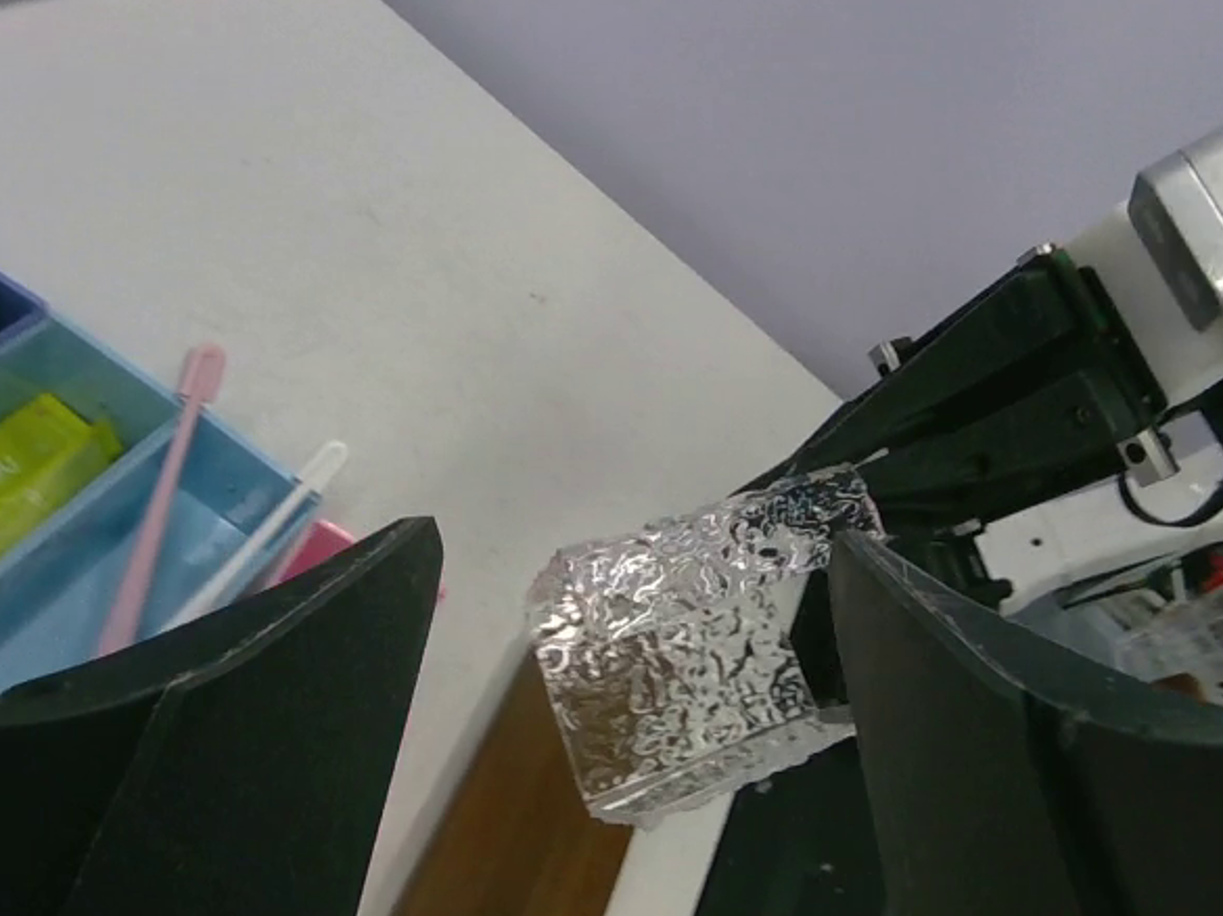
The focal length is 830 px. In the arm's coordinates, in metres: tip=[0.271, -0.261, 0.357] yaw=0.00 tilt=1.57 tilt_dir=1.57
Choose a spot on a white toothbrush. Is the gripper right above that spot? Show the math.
White toothbrush: pixel (312, 479)
Spot straight below the gripper: (246, 877)
Offset right in the image ≈ -0.036 m, ignoring height (the point only appears right of the landing spot because of the viewpoint)
Offset up in the image ≈ 0.157 m
Image right, in the arm's axes = (cos(yaw), sin(yaw)) = (cos(0.00), sin(0.00)) = (1.000, 0.000)
Image up, in the arm's axes = (-sin(yaw), cos(yaw)) = (0.000, 1.000)
Move = offset right × image right + offset up × image up = -0.036 × (1.000, 0.000) + 0.157 × (0.000, 1.000) = (-0.036, 0.157) m
Goal = tip + move = (0.271, -0.261) + (-0.036, 0.157) = (0.235, -0.104) m
Distance to move = √((-0.036)² + 0.157²) = 0.161 m
Lined up (within 0.02 m)? 0.161 ≥ 0.02, so no
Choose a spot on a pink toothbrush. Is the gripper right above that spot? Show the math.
Pink toothbrush: pixel (205, 364)
Spot straight below the gripper: (246, 877)
Offset right in the image ≈ -0.100 m
Offset up in the image ≈ 0.194 m
Image right, in the arm's axes = (cos(yaw), sin(yaw)) = (cos(0.00), sin(0.00)) = (1.000, 0.000)
Image up, in the arm's axes = (-sin(yaw), cos(yaw)) = (0.000, 1.000)
Move = offset right × image right + offset up × image up = -0.100 × (1.000, 0.000) + 0.194 × (0.000, 1.000) = (-0.100, 0.194) m
Goal = tip + move = (0.271, -0.261) + (-0.100, 0.194) = (0.171, -0.067) m
Distance to move = √((-0.100)² + 0.194²) = 0.218 m
Lined up (within 0.02 m)? 0.218 ≥ 0.02, so no
